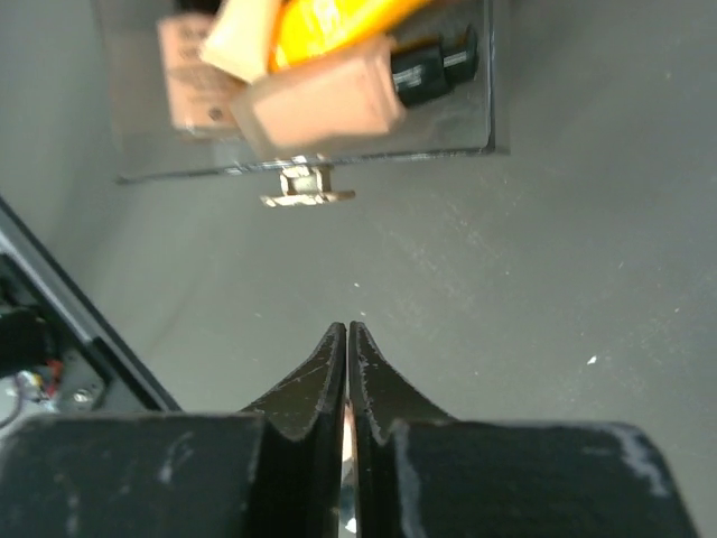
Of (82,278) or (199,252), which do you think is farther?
(82,278)

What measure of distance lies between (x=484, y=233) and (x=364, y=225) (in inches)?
3.15

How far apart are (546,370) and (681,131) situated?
14.9 centimetres

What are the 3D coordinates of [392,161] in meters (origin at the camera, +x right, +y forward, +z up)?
(0.022, 0.283, 0.071)

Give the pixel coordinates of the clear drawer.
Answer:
[465, 133]

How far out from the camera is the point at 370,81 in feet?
0.530

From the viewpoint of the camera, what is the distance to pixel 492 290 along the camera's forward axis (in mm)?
275

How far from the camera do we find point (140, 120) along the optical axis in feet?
0.700

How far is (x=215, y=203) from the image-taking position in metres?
0.348

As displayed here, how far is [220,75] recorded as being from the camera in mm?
200

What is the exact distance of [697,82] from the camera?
214 millimetres

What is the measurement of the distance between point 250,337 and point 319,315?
0.234 feet

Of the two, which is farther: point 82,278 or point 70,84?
point 82,278

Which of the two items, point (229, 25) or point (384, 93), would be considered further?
point (229, 25)

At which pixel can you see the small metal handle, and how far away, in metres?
(300, 188), 0.184 metres

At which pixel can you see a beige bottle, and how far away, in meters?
[325,104], 0.171 meters

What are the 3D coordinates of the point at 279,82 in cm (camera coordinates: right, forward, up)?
(-3.2, 17.8, 7.8)

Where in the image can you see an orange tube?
(325, 16)

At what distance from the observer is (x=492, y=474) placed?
0.032 m

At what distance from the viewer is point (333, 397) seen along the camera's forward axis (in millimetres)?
87

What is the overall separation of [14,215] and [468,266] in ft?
1.556
